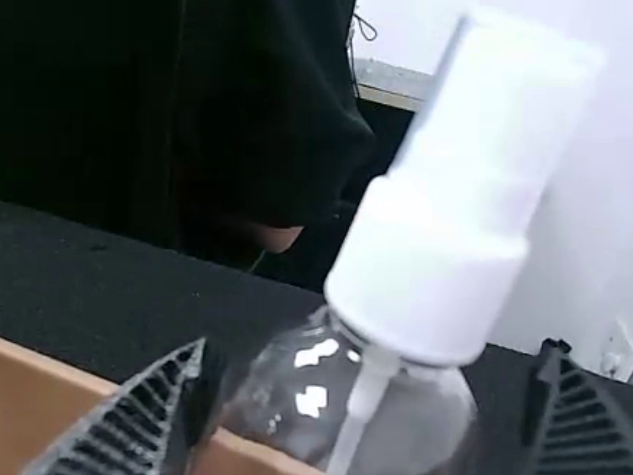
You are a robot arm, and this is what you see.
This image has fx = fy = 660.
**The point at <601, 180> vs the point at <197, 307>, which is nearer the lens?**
the point at <197, 307>

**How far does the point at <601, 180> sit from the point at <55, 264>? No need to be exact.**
1278 millimetres

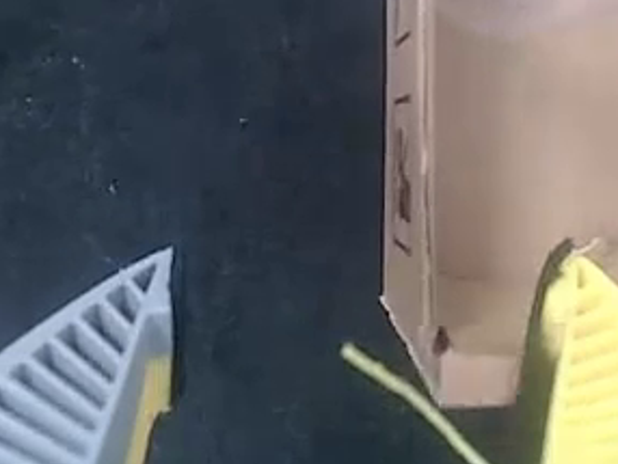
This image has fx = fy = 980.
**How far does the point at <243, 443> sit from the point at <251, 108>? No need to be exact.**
60 millimetres

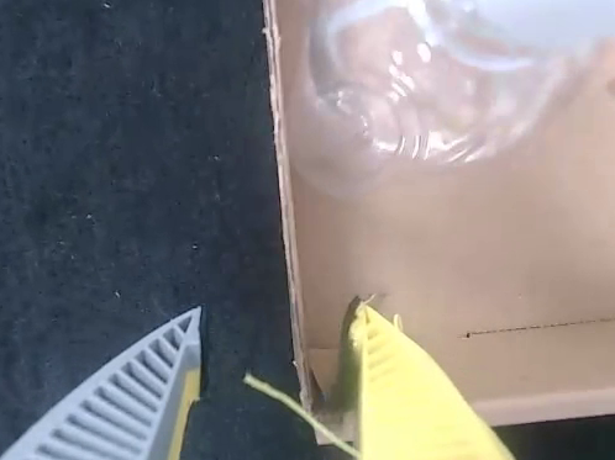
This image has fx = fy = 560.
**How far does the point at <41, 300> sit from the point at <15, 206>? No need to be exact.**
28 millimetres

